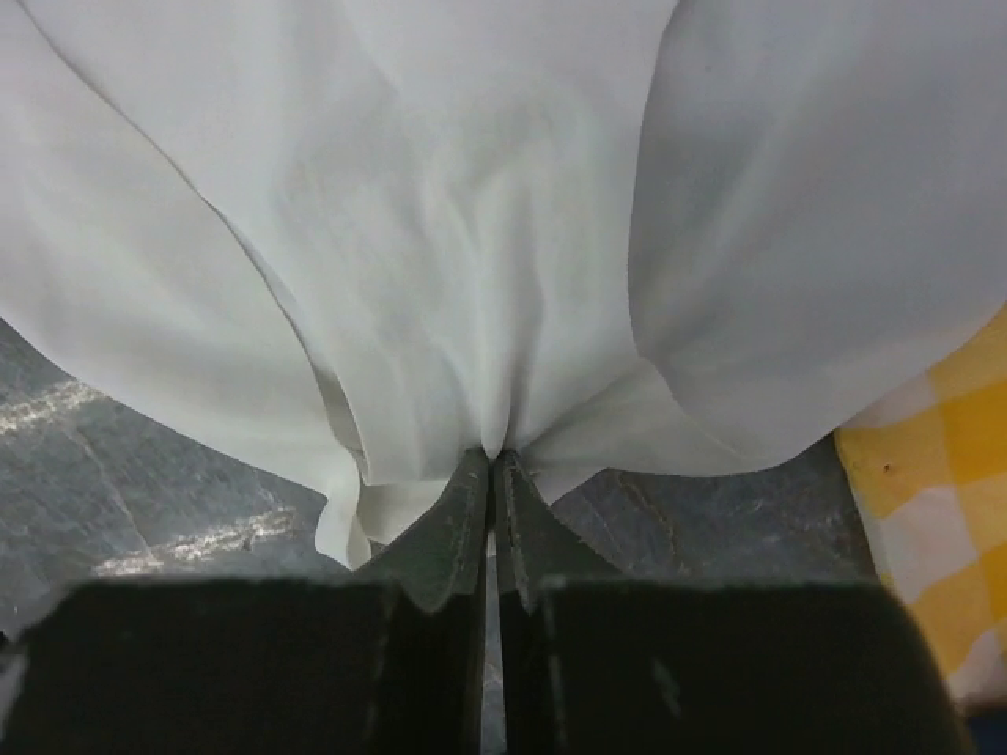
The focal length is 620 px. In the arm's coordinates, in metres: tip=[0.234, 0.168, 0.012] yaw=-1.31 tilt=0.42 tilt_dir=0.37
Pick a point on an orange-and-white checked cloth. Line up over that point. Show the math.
Orange-and-white checked cloth: at (924, 455)
Going straight down, the gripper lands at: (492, 464)
Error right in the image ~ 0.096 m
Error up in the image ~ 0.011 m
Image right, in the arm's axes = (cos(yaw), sin(yaw)) = (cos(-1.31), sin(-1.31)) = (0.258, -0.966)
Image up, in the arm's axes = (-sin(yaw), cos(yaw)) = (0.966, 0.258)
Move = error right * image right + error up * image up = 0.096 * (0.258, -0.966) + 0.011 * (0.966, 0.258) = (0.035, -0.090) m
New position = tip + move = (0.234, 0.168) + (0.035, -0.090) = (0.269, 0.078) m
Distance to move = sqrt(0.035**2 + (-0.090)**2) = 0.097 m
Already lined up (within 0.02 m)? 0.097 >= 0.02, so no
